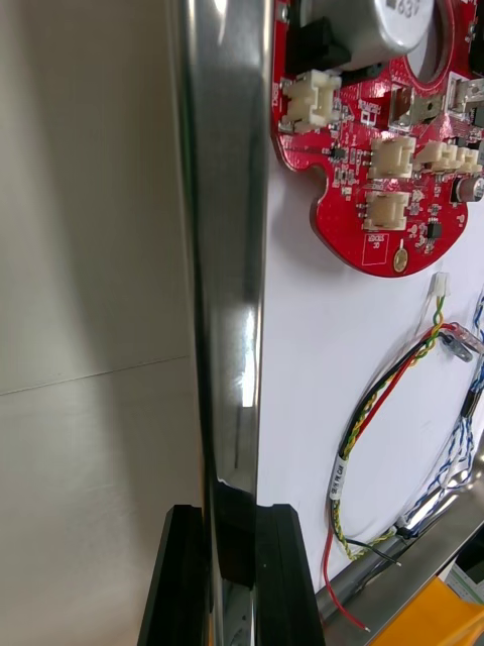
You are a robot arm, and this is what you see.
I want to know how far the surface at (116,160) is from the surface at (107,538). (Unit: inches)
5.5
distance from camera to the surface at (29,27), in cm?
8.0
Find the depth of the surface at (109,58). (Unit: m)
0.088
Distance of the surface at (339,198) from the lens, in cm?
12.5
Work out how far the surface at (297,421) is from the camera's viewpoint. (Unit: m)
0.185
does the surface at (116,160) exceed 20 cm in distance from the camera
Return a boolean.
false
